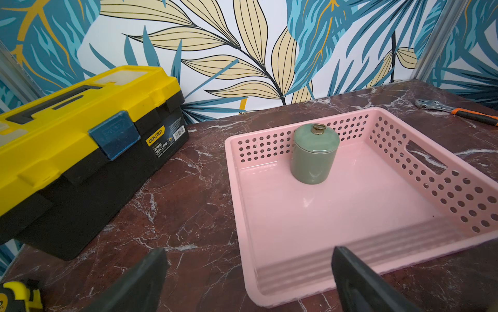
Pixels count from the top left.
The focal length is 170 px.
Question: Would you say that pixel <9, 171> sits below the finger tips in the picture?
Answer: No.

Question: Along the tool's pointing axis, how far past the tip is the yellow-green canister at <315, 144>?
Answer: It's 212 mm.

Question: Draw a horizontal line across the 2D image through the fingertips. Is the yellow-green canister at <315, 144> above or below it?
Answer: In the 2D image, the yellow-green canister at <315, 144> is above the fingertips.

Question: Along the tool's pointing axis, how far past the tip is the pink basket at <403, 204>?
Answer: It's 172 mm.

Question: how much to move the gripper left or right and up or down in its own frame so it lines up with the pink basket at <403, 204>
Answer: Aligning the claw with the pink basket at <403, 204> in the gripper frame takes 270 mm right and 120 mm down.

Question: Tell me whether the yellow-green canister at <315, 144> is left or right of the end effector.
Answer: Right, I think.

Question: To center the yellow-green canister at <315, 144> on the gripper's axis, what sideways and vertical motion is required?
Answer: It's 115 mm right and 32 mm down in the gripper's frame.

